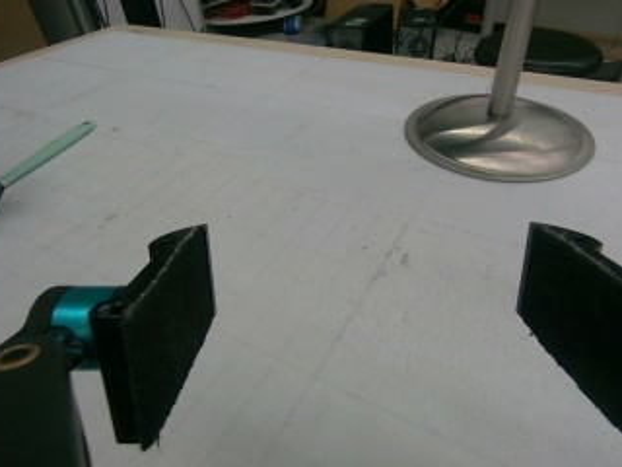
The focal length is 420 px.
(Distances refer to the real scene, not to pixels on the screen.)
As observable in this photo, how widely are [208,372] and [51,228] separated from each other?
17.1 cm

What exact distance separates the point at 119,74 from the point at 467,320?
1.637 feet

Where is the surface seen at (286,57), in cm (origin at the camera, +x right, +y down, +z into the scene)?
(-3.0, -21.9, 52.4)

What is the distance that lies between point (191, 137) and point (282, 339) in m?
0.237

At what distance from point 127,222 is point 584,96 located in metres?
0.414

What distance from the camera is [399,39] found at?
170.8cm

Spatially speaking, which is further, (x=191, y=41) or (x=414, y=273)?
(x=191, y=41)

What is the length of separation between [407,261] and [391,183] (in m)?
0.080

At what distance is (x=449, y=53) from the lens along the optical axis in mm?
2023

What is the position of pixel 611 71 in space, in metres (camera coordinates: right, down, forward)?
(1.259, -0.680, 1.719)

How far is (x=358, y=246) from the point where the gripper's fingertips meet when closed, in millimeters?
142

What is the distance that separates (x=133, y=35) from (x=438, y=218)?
0.596 m

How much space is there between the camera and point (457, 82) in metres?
0.430

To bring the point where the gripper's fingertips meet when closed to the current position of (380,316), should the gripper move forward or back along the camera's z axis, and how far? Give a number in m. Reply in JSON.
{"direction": "forward", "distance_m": 0.100}

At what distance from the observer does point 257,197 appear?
29.8 centimetres

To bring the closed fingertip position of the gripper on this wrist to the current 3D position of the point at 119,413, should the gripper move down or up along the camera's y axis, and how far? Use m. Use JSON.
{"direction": "down", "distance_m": 0.022}

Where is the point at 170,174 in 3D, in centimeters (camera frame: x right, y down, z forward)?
(-10.9, -4.6, 33.0)

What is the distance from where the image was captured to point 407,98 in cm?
41.1

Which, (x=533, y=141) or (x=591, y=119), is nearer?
(x=533, y=141)

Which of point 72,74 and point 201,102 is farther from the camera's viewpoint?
point 72,74

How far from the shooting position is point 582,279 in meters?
0.081

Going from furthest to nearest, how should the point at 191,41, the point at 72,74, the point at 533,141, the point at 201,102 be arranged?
the point at 191,41, the point at 72,74, the point at 201,102, the point at 533,141

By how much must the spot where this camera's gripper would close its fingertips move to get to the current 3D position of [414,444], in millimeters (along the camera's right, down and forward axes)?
(29, 76, 51)

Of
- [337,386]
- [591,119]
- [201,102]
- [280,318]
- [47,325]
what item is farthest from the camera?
[201,102]

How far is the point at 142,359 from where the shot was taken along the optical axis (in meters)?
0.069

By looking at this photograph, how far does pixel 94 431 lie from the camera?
177mm

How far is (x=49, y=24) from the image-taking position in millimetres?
2081
